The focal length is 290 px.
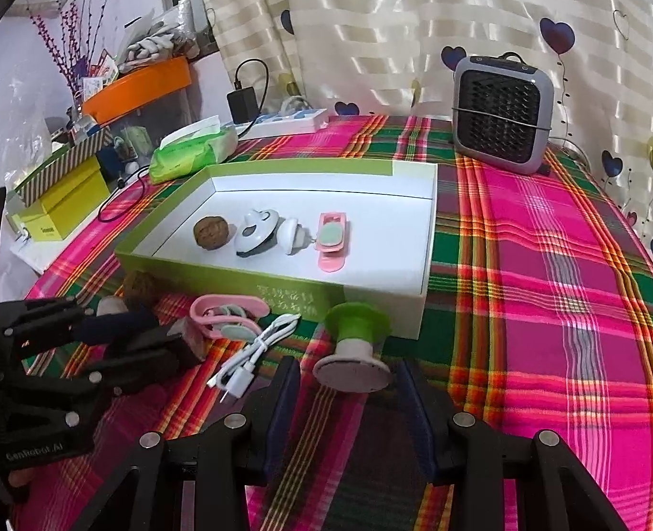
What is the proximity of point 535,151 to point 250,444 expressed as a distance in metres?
0.349

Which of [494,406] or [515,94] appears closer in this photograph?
[494,406]

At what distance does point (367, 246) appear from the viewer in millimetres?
208

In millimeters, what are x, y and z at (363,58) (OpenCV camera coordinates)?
(56, -359, 410)

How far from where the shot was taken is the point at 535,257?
0.178 m

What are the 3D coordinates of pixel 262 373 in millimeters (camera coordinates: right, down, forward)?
(-35, 56, 146)

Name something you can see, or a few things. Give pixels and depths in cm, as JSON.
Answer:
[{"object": "green-capped stopper", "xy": [355, 347], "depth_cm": 12.1}]

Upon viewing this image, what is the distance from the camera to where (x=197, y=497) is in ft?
0.146

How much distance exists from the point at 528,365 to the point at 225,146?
0.427 m

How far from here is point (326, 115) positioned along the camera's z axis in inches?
18.54

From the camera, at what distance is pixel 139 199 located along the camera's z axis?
370mm

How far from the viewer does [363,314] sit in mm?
132

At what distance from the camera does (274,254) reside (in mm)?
215

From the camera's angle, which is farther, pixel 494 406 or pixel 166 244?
pixel 166 244

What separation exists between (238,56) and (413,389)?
0.634 m

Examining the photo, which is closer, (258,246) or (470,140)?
(258,246)

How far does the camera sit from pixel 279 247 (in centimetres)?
22.0

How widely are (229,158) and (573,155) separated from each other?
559 mm
